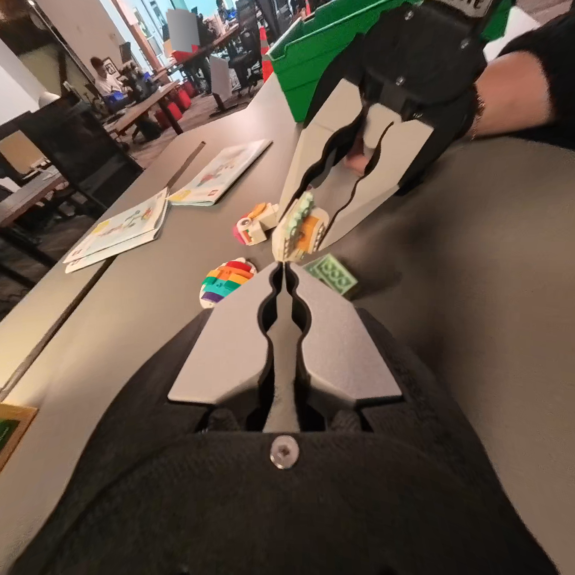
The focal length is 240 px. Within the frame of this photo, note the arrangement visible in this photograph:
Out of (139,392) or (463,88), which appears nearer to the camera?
(139,392)

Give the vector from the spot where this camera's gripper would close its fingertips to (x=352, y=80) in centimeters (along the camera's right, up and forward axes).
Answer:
(4.4, 12.4, 1.0)

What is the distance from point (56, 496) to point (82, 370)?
10.6cm

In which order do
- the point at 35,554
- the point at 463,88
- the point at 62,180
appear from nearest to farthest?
the point at 35,554 < the point at 463,88 < the point at 62,180

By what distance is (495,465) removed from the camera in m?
0.109

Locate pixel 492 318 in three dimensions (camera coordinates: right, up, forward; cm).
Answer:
(12.3, -1.8, 14.5)

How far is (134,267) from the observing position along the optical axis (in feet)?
1.094

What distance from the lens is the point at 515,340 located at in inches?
5.28

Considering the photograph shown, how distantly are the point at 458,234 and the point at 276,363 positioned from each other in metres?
0.170

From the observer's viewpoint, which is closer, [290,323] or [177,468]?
[177,468]

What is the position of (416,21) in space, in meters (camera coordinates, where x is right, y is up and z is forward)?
(0.082, 0.168, 0.153)

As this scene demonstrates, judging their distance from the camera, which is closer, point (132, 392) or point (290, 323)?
point (132, 392)

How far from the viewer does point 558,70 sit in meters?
0.189

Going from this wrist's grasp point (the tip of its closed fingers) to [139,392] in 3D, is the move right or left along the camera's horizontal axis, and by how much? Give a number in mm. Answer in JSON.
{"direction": "left", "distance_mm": 40}

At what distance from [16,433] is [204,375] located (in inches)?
11.13

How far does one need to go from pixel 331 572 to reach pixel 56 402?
30.8 cm

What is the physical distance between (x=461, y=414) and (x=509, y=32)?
56.0cm

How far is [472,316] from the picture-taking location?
0.149m

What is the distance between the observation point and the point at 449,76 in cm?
14.9

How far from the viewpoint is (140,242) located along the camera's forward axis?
1.181ft

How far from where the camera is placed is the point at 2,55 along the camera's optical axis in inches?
171.03

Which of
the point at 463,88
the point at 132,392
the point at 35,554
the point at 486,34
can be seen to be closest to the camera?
the point at 35,554

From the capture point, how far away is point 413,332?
15.6 cm

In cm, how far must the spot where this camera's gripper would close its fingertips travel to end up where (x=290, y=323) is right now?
6.0

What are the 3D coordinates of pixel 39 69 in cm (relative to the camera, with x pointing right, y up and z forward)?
(-481.2, 424.2, 469.0)

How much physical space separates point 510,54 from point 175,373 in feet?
1.126

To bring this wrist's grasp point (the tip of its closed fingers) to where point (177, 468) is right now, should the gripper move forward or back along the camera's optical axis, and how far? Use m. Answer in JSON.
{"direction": "back", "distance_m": 0.105}
